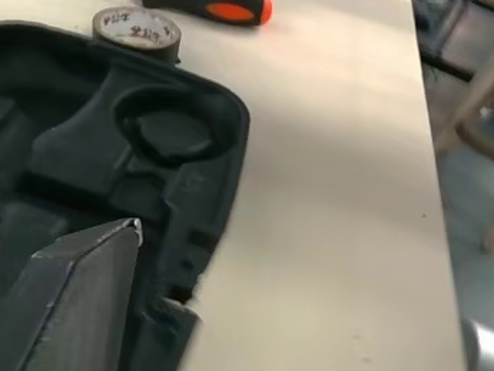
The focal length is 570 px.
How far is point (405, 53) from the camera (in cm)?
42.8
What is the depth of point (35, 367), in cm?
6.2
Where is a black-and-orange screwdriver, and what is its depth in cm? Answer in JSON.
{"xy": [221, 2], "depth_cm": 37.2}
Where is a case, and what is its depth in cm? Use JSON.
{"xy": [90, 136], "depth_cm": 23.6}
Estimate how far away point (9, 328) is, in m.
0.06
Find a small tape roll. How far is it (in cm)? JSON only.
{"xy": [135, 29], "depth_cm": 31.9}
